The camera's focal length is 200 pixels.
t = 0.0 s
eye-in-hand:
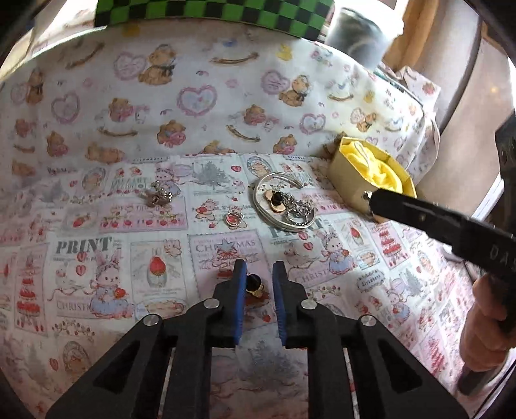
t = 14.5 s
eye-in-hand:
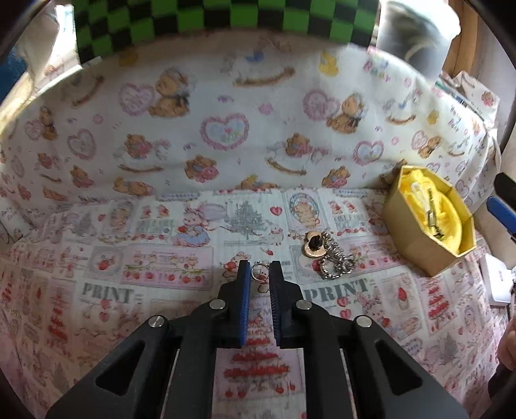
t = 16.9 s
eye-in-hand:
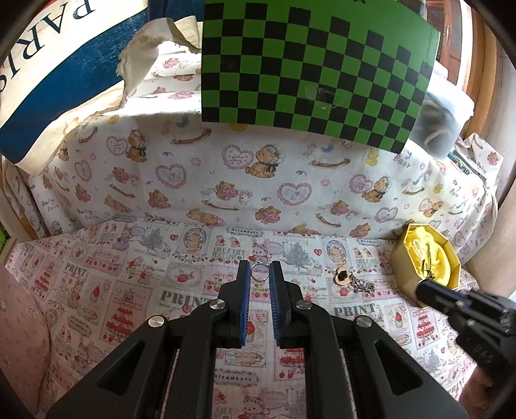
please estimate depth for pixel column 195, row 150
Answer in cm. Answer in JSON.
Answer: {"answer_cm": 17.2}
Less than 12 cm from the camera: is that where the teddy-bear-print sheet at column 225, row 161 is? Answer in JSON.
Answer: {"answer": false}
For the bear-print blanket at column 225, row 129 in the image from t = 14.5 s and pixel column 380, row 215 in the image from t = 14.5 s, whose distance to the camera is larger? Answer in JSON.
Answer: {"answer": "pixel column 380, row 215 in the image from t = 14.5 s"}
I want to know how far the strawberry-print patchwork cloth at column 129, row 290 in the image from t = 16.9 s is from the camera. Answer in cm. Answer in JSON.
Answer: {"answer_cm": 16.6}
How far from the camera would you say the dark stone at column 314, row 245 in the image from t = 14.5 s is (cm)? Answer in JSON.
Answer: {"answer_cm": 15.4}
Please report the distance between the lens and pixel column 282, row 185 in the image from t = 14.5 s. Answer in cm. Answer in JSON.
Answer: {"answer_cm": 18.8}
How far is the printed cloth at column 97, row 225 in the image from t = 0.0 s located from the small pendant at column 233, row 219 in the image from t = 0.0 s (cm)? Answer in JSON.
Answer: {"answer_cm": 11.1}
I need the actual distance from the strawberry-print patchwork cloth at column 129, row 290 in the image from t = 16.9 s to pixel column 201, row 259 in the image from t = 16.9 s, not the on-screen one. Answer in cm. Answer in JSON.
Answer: {"answer_cm": 8.9}
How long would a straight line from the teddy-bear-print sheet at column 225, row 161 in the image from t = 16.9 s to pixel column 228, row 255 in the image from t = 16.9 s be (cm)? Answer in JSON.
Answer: {"answer_cm": 10.1}
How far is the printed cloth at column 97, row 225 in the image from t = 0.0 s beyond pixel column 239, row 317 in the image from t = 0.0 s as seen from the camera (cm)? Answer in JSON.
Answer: {"answer_cm": 4.0}
